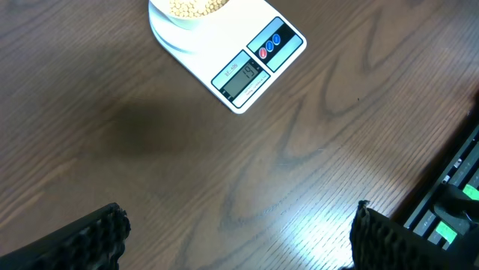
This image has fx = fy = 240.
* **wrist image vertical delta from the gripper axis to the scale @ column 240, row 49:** Up by 3.0 cm
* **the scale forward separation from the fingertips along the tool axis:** 29.0 cm
